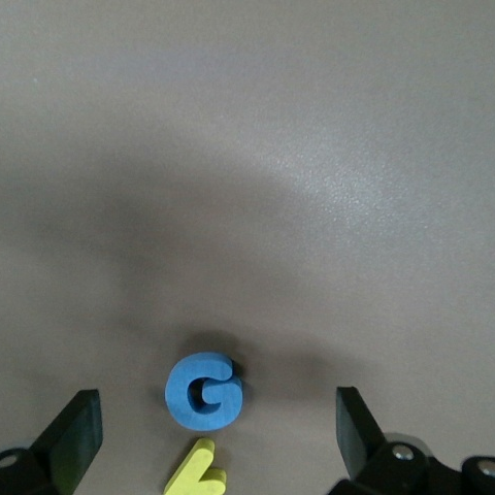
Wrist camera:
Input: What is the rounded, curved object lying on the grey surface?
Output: It is a blue letter G.
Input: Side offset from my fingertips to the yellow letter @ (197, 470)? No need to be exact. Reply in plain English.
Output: My estimate is 0.01 m to the left.
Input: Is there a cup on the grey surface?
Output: No, there is no cup on the grey surface.
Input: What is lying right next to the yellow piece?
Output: A blue letter G is lying right next to the yellow piece.
